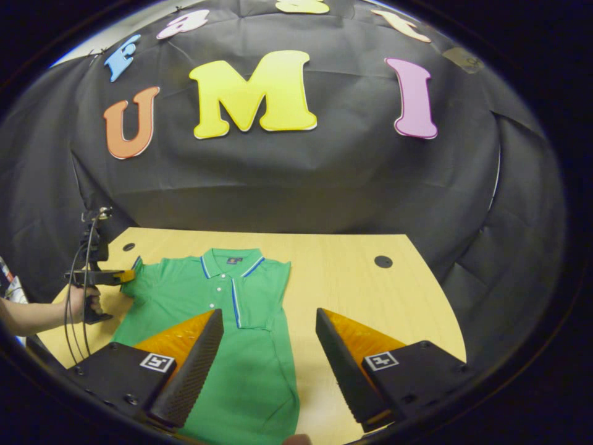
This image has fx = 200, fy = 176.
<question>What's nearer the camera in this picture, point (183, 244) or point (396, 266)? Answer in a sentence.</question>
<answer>Point (396, 266) is closest.</answer>
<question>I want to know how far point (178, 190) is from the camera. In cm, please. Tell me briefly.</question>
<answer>Maybe 55.2 cm.</answer>
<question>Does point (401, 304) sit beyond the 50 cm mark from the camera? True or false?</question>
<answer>False</answer>
